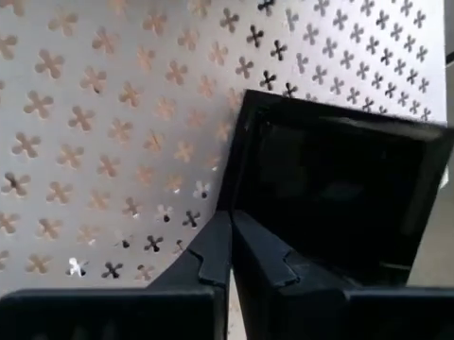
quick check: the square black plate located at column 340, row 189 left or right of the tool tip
Right.
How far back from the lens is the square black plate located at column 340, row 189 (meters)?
Roughly 0.11 m.
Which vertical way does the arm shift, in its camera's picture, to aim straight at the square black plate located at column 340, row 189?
Up.
